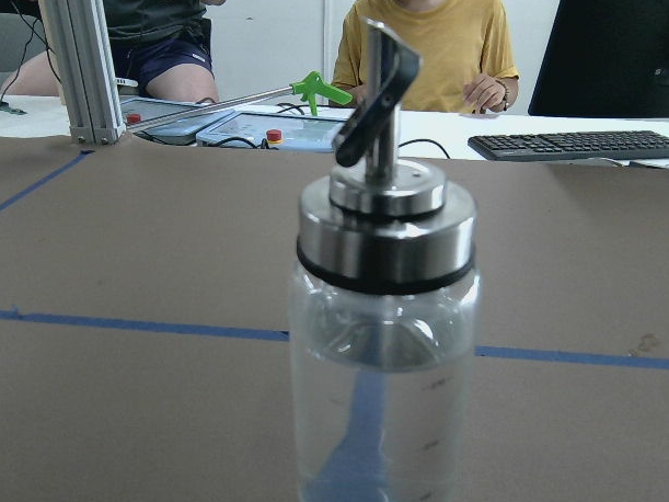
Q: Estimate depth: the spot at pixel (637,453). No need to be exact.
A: It's 27 cm away.
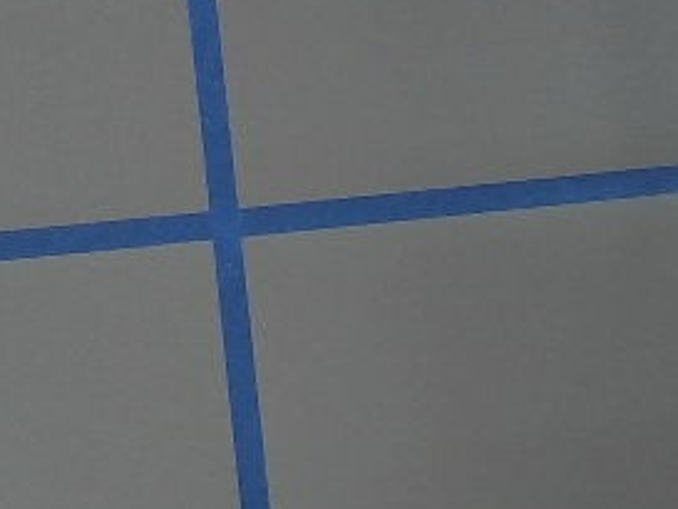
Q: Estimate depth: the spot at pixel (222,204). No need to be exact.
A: It's 40 cm away.
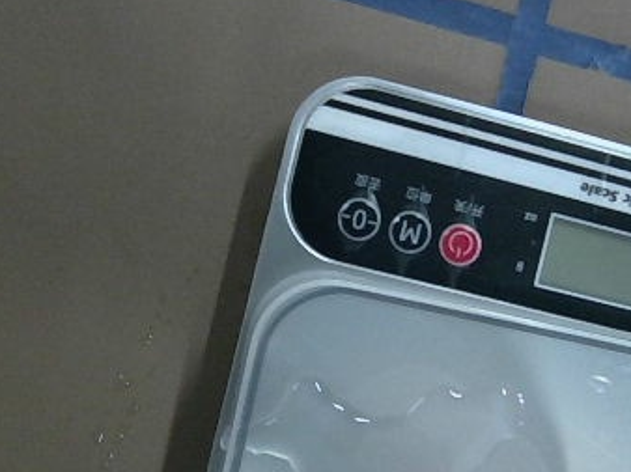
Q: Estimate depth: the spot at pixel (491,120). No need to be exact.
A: It's 24 cm away.
